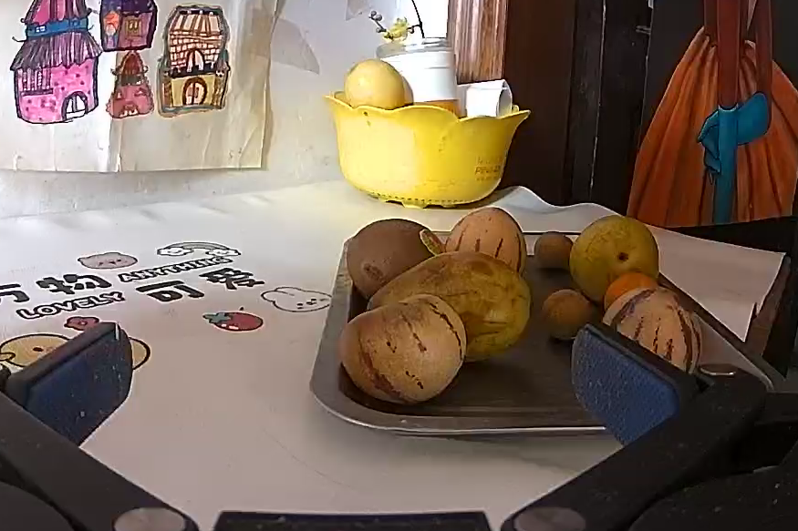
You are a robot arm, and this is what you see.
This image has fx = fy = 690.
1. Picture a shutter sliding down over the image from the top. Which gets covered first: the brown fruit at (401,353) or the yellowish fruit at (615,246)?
The yellowish fruit.
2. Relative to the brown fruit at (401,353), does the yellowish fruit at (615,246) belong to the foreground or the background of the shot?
The background.
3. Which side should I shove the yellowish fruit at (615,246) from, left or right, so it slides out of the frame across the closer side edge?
Left.
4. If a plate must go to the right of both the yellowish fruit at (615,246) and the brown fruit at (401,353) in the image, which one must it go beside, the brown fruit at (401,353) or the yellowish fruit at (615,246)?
The yellowish fruit.
